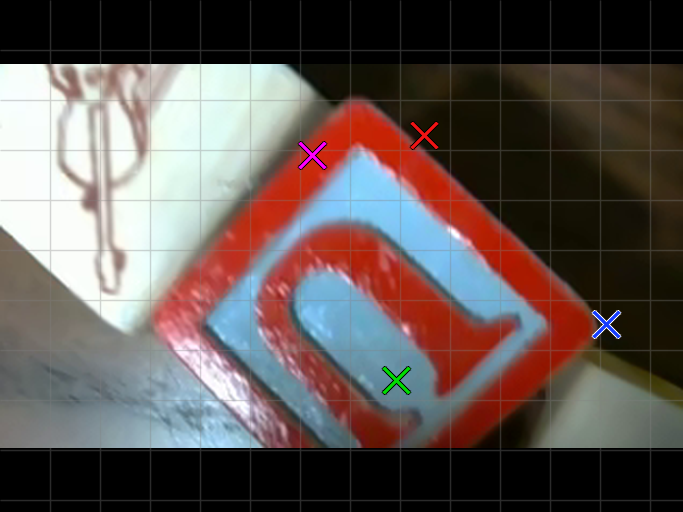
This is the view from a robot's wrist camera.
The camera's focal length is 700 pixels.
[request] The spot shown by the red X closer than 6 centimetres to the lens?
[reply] no
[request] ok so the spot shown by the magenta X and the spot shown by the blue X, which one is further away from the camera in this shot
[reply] the spot shown by the blue X
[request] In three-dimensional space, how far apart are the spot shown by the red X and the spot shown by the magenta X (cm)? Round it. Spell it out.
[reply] three centimetres
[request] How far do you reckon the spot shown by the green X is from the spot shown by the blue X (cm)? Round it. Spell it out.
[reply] four centimetres
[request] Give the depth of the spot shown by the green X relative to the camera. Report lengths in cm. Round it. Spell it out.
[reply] six centimetres
